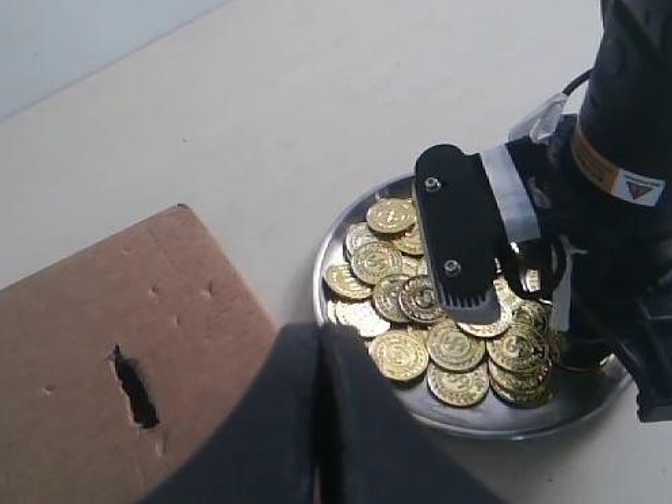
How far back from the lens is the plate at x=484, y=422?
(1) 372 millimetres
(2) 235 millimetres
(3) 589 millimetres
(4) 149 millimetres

(1) 372 millimetres

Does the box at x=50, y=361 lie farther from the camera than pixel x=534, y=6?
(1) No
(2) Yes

(1) No

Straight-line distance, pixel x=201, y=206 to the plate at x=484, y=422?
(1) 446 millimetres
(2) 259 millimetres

(2) 259 millimetres

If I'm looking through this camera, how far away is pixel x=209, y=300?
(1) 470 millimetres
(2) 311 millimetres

(2) 311 millimetres

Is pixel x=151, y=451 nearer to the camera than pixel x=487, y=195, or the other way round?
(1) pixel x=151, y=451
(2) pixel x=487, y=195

(1) pixel x=151, y=451

